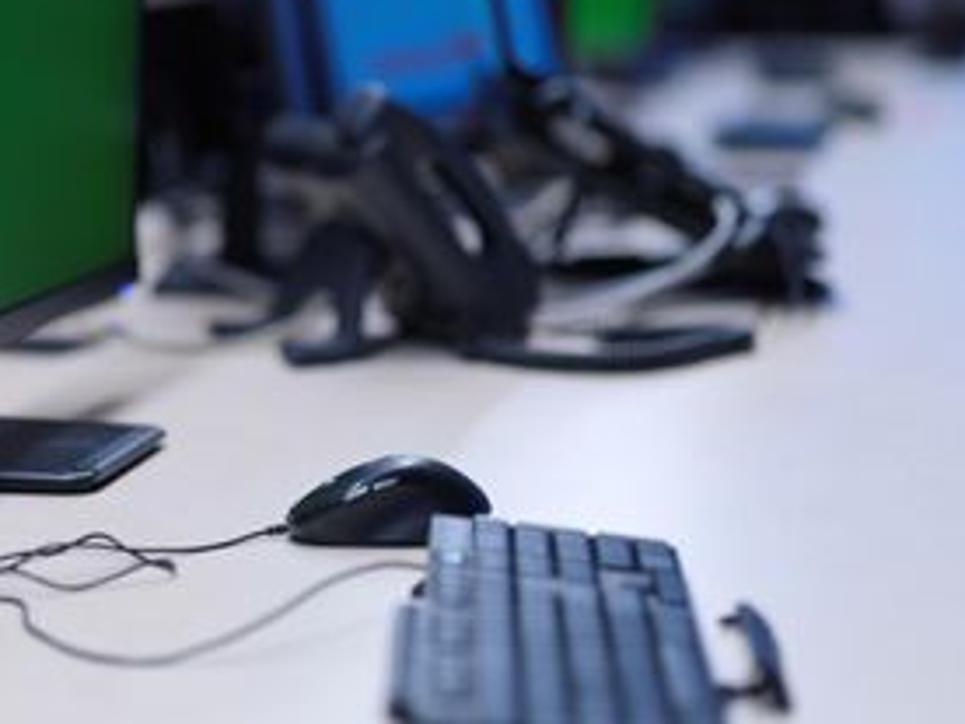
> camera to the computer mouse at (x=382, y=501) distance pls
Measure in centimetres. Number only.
199.2
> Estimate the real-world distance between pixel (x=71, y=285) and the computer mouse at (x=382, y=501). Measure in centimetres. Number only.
34.9
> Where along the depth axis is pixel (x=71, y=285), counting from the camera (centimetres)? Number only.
227.7
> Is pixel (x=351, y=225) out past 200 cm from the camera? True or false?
true
